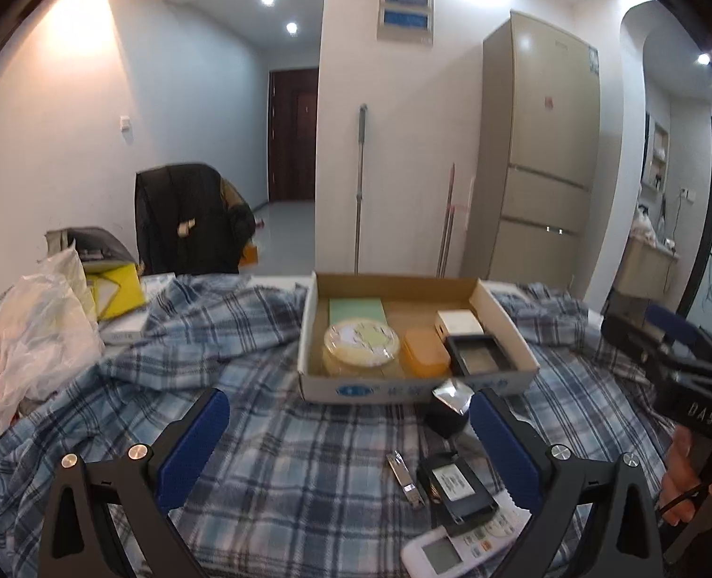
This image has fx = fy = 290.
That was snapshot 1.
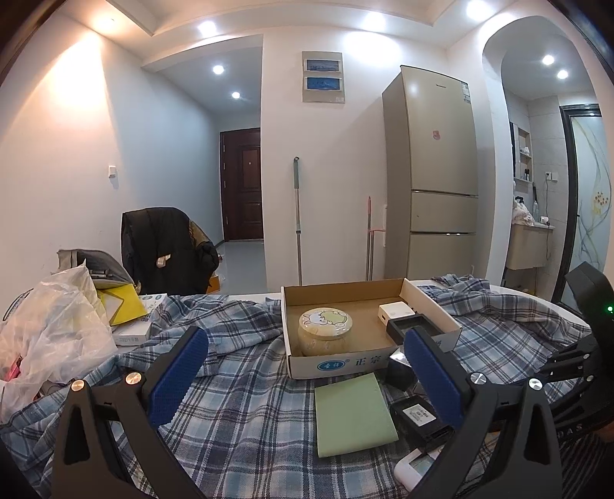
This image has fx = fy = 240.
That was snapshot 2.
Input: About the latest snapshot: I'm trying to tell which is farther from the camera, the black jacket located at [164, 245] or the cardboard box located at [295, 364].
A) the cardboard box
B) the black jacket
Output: B
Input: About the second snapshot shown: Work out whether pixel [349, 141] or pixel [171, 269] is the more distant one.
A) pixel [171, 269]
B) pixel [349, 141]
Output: B
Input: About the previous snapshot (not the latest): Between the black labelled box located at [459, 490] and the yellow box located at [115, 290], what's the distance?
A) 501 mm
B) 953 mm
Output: A
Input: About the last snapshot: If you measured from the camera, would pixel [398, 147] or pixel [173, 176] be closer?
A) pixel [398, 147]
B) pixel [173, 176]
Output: A
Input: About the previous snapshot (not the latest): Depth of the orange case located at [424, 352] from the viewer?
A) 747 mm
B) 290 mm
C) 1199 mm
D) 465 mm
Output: B
